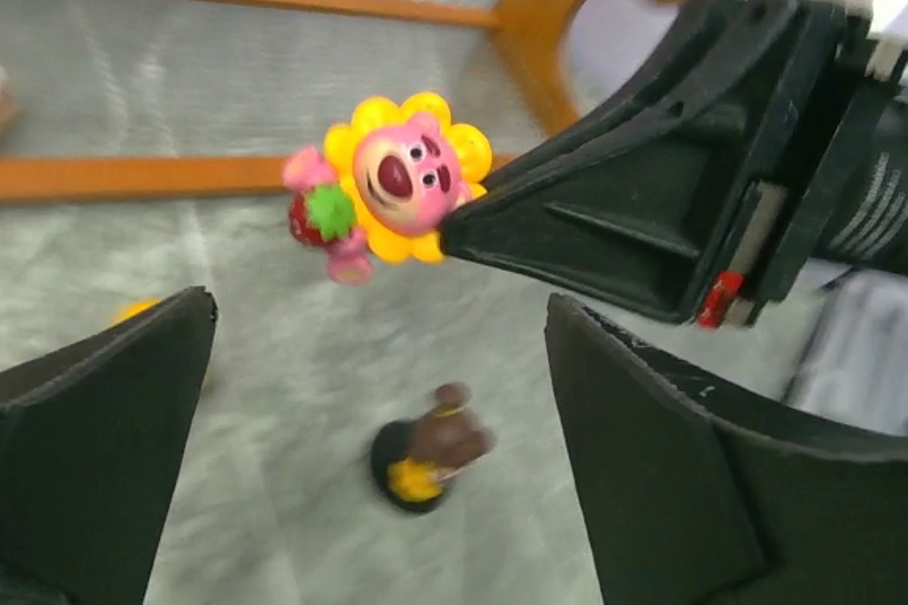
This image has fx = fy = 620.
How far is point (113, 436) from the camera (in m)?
0.099
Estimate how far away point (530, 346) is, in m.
0.380
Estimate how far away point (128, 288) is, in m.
0.306
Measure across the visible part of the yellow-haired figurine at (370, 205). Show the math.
Real size: about 6.6 cm
Opposite edges: (316, 247), (472, 128)
Size in the image = sqrt((472 - 316)^2 + (247 - 128)^2) = 196 px
